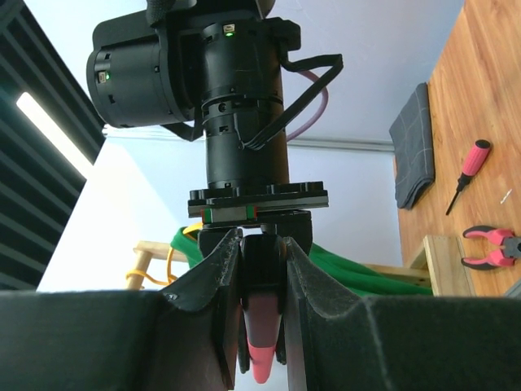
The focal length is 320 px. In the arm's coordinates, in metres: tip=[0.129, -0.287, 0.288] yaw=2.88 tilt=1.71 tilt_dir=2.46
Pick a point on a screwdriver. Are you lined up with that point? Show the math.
Screwdriver: at (478, 154)
Going straight down, the gripper lands: right of the image
Gap right in the image ≈ 0.343 m (measured parallel to the ground, though from here the point appears left of the landing spot)
Gap up in the image ≈ 0.053 m
Image right, in the arm's axes = (cos(yaw), sin(yaw)) = (cos(2.88), sin(2.88)) = (-0.966, 0.259)
Image up, in the arm's axes = (-sin(yaw), cos(yaw)) = (-0.259, -0.966)
Move = gap right * image right + gap up * image up = 0.343 * (-0.966, 0.259) + 0.053 * (-0.259, -0.966) = (-0.345, 0.038) m
New position = tip + move = (0.129, -0.287) + (-0.345, 0.038) = (-0.216, -0.249) m
Length of the move = sqrt((-0.345)^2 + 0.038^2) = 0.347 m
Lined up (within 0.02 m)? 0.347 >= 0.02, so no
